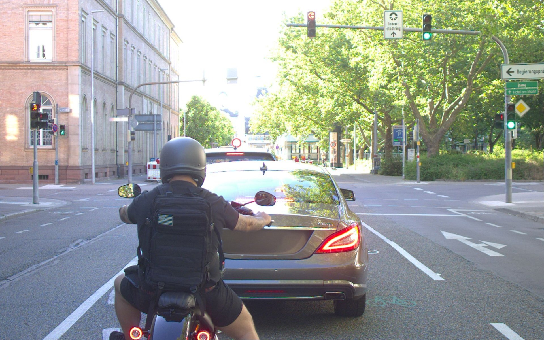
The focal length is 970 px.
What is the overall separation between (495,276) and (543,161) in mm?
41195

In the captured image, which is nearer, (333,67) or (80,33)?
(80,33)

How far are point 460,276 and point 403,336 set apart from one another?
164 inches

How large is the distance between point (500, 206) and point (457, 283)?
1836 centimetres

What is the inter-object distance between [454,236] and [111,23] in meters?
40.3

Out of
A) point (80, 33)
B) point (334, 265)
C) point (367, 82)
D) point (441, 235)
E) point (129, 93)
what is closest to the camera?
point (334, 265)

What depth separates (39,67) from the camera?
48267mm

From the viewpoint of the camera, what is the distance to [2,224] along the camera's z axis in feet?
71.4

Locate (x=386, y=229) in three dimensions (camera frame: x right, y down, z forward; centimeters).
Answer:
(238, 127, 1989)

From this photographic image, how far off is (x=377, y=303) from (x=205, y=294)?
5058 millimetres

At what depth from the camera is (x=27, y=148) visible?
48.4 meters

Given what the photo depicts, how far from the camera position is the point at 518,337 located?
8237 mm

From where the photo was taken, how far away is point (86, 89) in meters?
48.3

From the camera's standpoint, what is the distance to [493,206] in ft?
96.3

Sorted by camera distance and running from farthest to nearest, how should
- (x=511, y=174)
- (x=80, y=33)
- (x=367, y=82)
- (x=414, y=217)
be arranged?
(x=367, y=82)
(x=511, y=174)
(x=80, y=33)
(x=414, y=217)

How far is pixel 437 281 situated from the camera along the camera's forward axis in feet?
38.2

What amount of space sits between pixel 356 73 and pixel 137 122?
17.0m

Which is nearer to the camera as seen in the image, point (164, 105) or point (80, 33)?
point (80, 33)

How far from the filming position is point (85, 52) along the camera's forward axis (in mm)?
48251

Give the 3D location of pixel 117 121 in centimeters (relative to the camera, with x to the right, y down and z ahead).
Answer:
(-904, -265, 5755)

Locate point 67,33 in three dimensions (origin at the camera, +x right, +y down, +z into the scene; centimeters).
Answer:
(-1010, -657, 4829)

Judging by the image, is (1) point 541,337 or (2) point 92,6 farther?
(2) point 92,6

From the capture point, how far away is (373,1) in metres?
52.6
